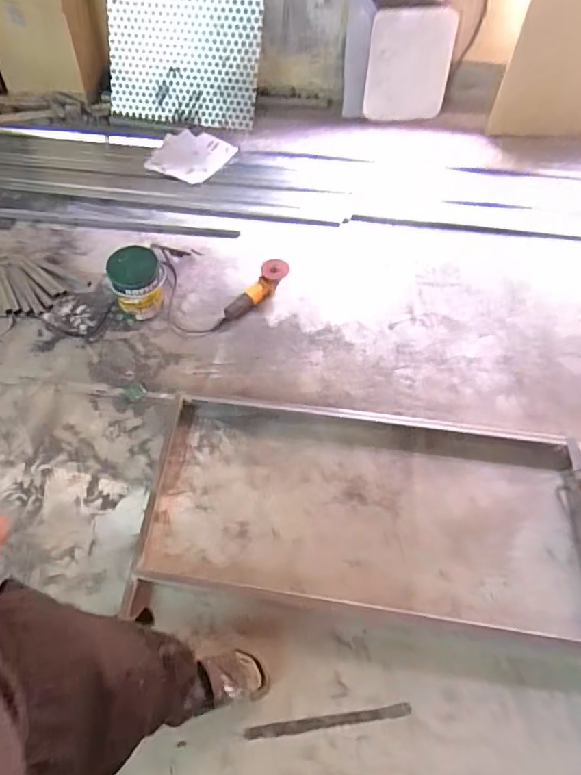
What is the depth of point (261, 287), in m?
1.69
